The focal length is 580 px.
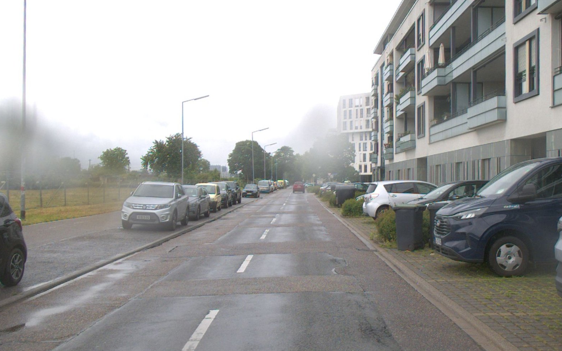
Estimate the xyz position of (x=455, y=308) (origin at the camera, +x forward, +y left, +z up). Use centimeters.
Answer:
(727, -224, -163)

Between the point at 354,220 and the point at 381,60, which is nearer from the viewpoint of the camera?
the point at 354,220

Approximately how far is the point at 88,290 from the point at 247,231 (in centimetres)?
1069

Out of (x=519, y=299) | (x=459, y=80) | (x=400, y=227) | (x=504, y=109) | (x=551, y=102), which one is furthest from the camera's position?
(x=459, y=80)

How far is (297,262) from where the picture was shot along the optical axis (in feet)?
37.6

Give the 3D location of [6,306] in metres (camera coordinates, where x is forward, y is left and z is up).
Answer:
(8.00, 3.70, -1.69)

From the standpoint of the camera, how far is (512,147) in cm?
2703

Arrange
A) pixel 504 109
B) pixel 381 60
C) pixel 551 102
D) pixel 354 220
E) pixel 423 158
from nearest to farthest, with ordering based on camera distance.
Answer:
1. pixel 551 102
2. pixel 354 220
3. pixel 504 109
4. pixel 423 158
5. pixel 381 60

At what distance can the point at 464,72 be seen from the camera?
34.9m

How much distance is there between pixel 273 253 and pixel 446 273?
13.8ft

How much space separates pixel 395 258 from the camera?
489 inches

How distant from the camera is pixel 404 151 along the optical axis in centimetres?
5419

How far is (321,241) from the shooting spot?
51.3 feet

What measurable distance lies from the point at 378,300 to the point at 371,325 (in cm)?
154

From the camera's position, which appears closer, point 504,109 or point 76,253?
point 76,253

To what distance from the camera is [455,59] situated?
125 ft

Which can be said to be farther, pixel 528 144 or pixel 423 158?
pixel 423 158

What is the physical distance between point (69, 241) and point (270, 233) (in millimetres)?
6018

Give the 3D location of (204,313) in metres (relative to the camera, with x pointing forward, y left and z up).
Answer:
(7.20, 0.95, -1.63)

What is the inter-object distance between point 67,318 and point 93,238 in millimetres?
10484

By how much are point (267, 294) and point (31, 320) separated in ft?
10.1

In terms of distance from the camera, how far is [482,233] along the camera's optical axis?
30.9 ft

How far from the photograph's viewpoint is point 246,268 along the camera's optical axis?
35.2ft
